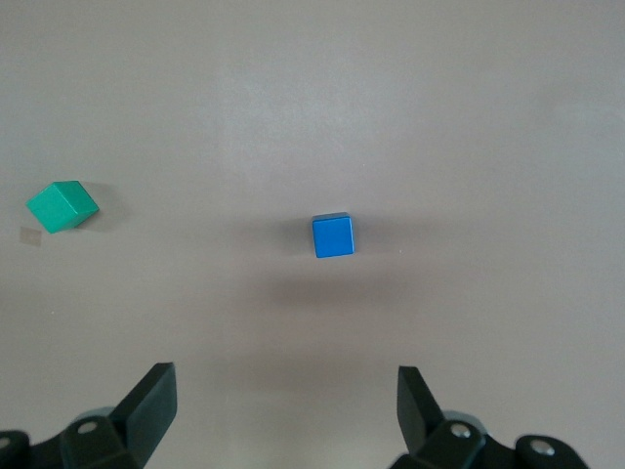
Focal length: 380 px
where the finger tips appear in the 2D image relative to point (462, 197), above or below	Below.
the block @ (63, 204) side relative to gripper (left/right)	Left.
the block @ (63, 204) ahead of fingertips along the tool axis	323mm.
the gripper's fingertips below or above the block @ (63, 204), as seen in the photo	Below.
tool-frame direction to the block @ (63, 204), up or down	Up.
